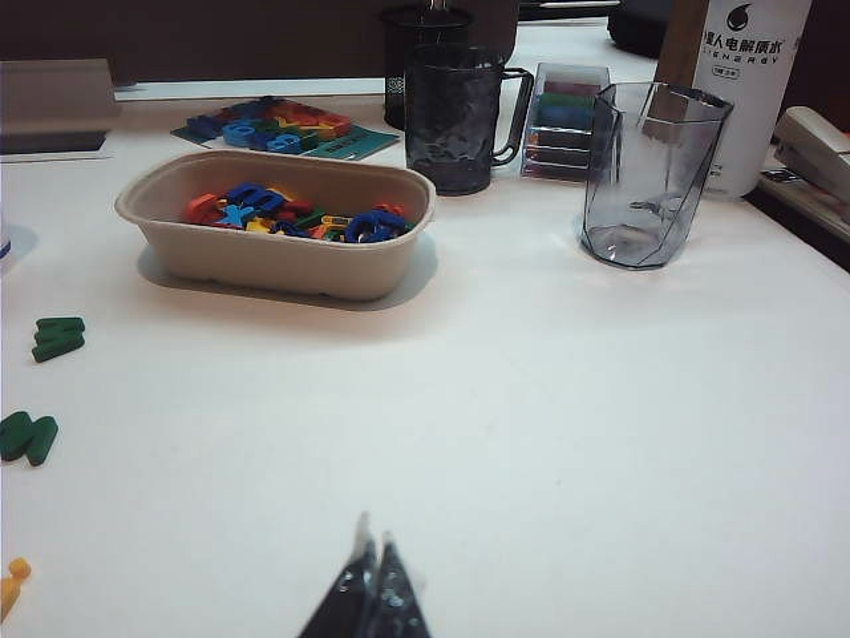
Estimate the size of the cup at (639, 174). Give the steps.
Actual span ≈ 12.1 cm
Edges: (610, 262), (669, 86)
Span in the image = √((669 − 610)² + (262 − 86)²) = 186 px
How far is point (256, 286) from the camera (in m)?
0.366
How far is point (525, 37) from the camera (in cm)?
92.1
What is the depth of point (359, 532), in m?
0.240
